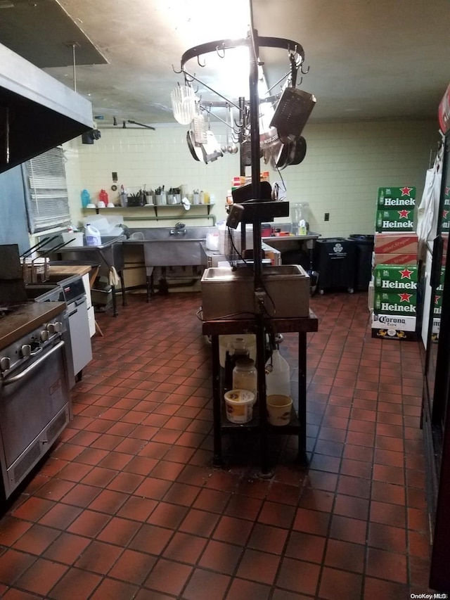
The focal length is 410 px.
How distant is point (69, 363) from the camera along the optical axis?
7.63 feet

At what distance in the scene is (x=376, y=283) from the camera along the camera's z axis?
3.77 metres

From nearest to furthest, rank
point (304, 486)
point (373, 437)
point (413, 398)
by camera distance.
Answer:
point (304, 486), point (373, 437), point (413, 398)

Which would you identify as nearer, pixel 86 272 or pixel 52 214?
pixel 86 272

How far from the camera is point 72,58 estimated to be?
2.68 meters

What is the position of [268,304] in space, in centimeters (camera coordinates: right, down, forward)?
(20, 2, 184)

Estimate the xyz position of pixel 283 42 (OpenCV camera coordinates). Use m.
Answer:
(0.27, -1.18, 1.86)

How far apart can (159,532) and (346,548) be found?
75 cm

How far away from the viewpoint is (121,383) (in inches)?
119

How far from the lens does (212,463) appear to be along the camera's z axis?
2.10 m

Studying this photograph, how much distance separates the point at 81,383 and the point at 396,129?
526 centimetres

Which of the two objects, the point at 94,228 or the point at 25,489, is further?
the point at 94,228

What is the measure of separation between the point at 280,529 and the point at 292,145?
1726 mm

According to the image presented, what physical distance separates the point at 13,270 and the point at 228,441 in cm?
154

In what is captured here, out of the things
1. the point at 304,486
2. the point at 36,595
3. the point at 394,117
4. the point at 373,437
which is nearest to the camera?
the point at 36,595

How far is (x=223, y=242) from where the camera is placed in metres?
3.80

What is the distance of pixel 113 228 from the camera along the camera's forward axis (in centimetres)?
545

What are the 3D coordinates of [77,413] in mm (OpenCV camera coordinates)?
(-954, 733, 2627)

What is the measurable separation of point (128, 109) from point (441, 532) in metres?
4.79

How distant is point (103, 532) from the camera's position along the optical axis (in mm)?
1689

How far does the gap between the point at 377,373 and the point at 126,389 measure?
188 cm

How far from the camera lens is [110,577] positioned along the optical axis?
1.49 metres

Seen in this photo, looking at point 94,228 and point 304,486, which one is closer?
point 304,486
